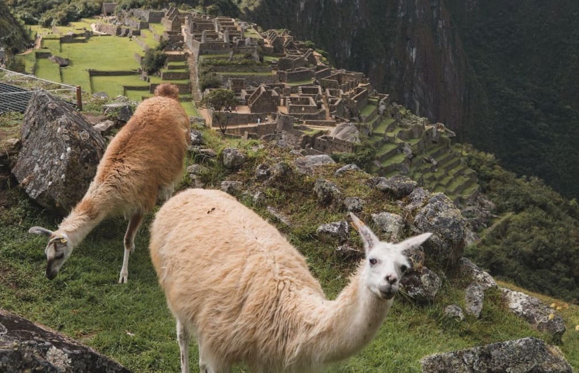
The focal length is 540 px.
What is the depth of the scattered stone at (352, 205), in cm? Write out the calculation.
Edges: (343, 203), (364, 203)
Real span ≈ 20.6 cm
Span in pixels = 364 − 343 = 21 px
Depth = focal length × real span / span in pixels = 540 × 20.6 / 21 = 529.7 cm
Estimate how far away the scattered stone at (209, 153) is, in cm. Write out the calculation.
Edges: (199, 150), (217, 155)
Real span ≈ 21.3 cm
Span in pixels = √((217 − 199)² + (155 − 150)²) = 19 px
Depth = focal length × real span / span in pixels = 540 × 21.3 / 19 = 605.4 cm
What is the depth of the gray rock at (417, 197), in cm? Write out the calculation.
Edges: (424, 189), (408, 211)
Real span ≈ 27.4 cm
Span in pixels = √((424 − 408)² + (211 − 189)²) = 27 px
Depth = focal length × real span / span in pixels = 540 × 27.4 / 27 = 548.0 cm
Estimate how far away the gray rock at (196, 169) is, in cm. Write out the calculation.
Edges: (187, 167), (209, 171)
Real span ≈ 24.5 cm
Span in pixels = √((209 − 187)² + (171 − 167)²) = 22 px
Depth = focal length × real span / span in pixels = 540 × 24.5 / 22 = 601.4 cm
